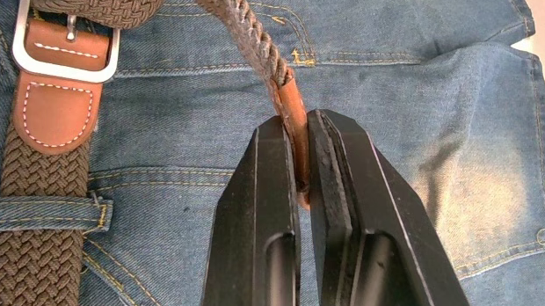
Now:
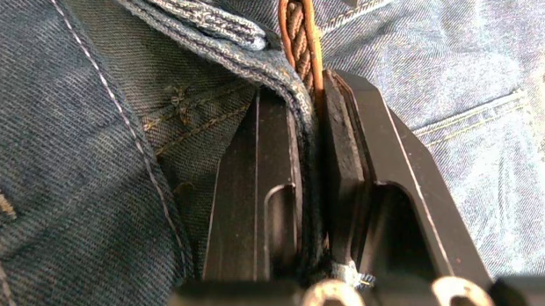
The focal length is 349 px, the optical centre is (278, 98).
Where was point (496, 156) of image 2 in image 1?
hidden
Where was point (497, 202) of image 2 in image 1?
hidden
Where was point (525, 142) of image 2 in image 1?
hidden
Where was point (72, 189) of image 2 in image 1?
out of view
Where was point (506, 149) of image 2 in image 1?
hidden
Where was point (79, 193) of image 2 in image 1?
out of view
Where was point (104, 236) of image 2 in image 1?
out of view
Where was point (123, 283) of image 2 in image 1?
out of view
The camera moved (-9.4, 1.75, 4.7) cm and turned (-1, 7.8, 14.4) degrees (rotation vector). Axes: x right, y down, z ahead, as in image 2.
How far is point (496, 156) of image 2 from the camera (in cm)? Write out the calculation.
Same point in image 1: hidden, so can't triangulate
Depth by eye ≈ 16.7 cm
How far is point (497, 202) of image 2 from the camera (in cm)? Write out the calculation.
Same point in image 1: hidden, so can't triangulate
Depth by eye ≈ 16.4 cm
